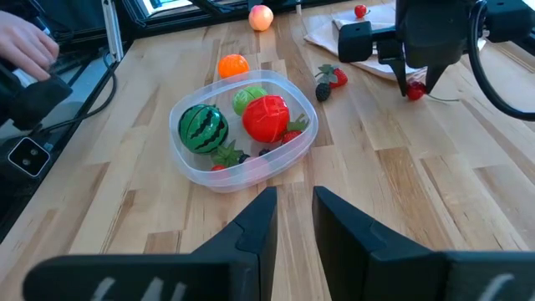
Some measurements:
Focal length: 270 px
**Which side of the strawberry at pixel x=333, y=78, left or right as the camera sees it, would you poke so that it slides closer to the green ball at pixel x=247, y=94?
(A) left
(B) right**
(B) right

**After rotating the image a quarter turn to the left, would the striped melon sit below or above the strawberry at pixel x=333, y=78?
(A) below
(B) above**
(A) below

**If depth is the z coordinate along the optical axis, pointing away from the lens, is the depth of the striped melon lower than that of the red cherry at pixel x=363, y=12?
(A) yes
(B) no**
(A) yes

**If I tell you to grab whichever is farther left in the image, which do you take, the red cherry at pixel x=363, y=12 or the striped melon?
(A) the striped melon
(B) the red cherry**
(A) the striped melon

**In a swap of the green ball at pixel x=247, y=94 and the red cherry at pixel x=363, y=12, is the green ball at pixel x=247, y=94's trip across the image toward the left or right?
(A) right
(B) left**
(A) right

